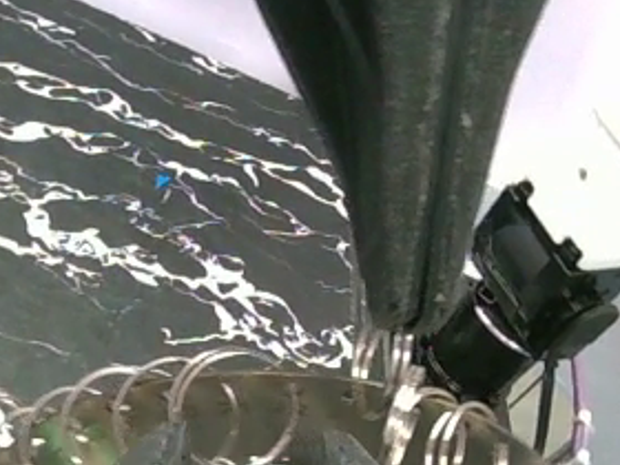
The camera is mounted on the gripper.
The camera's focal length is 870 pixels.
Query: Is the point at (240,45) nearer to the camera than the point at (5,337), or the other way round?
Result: the point at (5,337)
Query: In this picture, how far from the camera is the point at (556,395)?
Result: 621 mm
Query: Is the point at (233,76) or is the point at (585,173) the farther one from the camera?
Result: the point at (233,76)
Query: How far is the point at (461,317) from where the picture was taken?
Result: 546 mm
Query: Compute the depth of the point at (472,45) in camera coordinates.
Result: 124 mm
